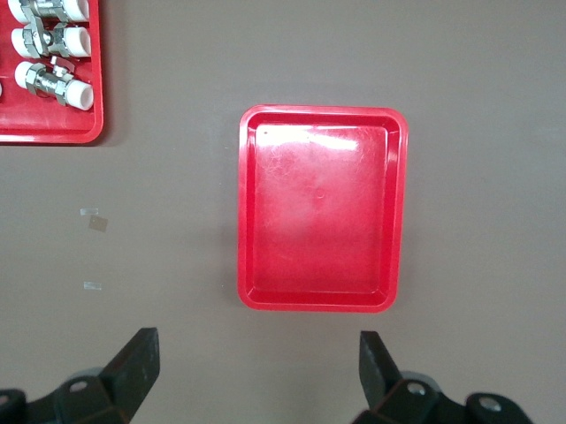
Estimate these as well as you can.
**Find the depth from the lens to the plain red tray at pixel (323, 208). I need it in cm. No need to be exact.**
about 58 centimetres

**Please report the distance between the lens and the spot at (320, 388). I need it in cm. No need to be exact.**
about 62 centimetres

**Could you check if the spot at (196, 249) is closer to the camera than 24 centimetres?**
no

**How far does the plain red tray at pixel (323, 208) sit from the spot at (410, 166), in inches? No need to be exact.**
about 6 inches

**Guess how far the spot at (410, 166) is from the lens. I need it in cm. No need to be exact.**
about 57 centimetres

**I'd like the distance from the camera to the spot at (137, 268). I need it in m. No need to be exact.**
about 0.59 metres

